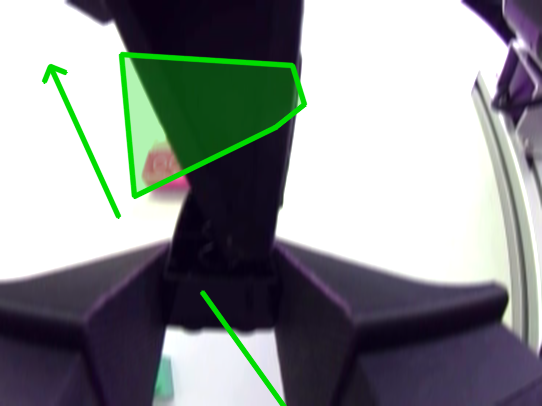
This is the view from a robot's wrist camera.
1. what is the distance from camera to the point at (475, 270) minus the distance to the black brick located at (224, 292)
About 136 millimeters further away.
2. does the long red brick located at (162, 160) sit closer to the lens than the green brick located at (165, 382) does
no
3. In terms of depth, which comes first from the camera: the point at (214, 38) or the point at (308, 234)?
That's the point at (214, 38).
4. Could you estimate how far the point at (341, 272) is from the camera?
Its depth is about 74 millimeters.
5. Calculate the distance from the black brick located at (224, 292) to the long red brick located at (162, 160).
Best guess: 224 millimeters.
